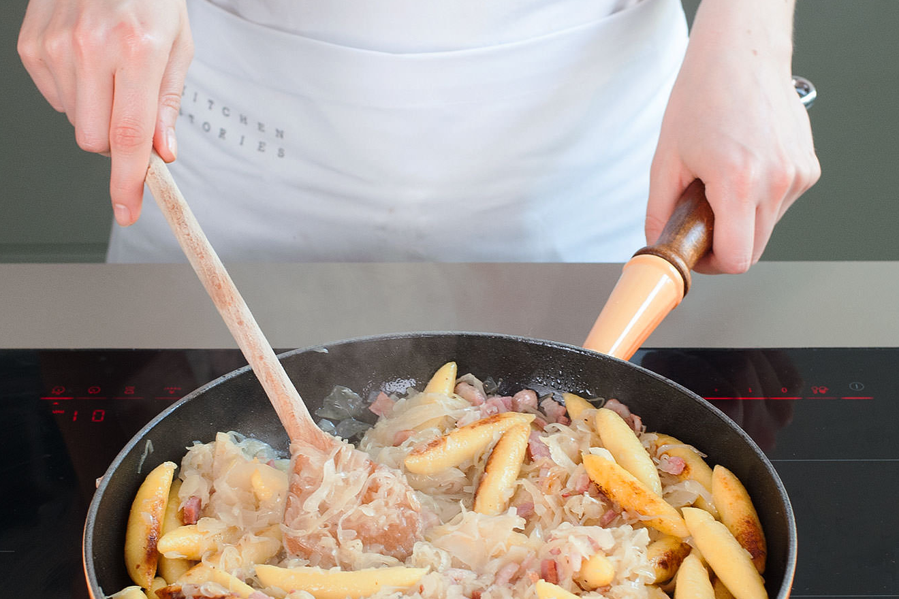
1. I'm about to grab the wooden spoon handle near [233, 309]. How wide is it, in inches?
0.5 inches
